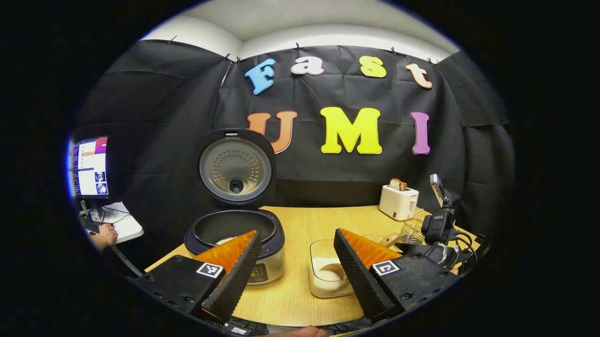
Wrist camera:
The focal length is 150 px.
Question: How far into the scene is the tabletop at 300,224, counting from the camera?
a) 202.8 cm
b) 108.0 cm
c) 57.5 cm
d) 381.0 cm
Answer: c

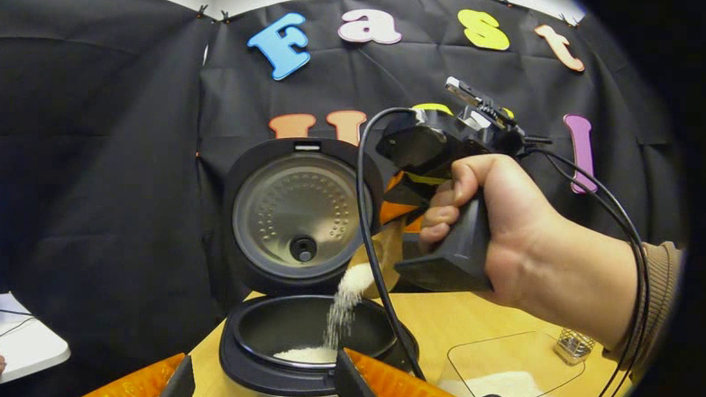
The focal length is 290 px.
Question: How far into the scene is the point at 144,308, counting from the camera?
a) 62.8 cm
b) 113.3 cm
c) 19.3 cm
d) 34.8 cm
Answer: a

